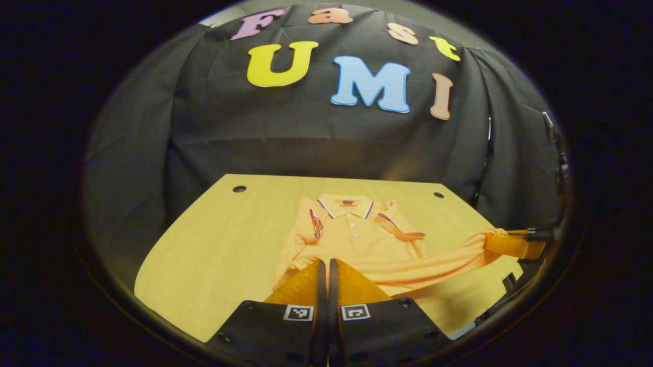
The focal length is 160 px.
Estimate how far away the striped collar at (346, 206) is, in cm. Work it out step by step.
True size ≈ 16.6 cm
Opposite edges: (321, 205), (371, 208)
Size in the image = √((371 − 321)² + (208 − 205)²) = 50 px
Distance from the camera = focal length × true size / size in the image = 160 × 16.6 / 50 = 53.1 cm
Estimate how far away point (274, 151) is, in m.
0.75
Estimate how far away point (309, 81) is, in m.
0.59
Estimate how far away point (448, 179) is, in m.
0.74
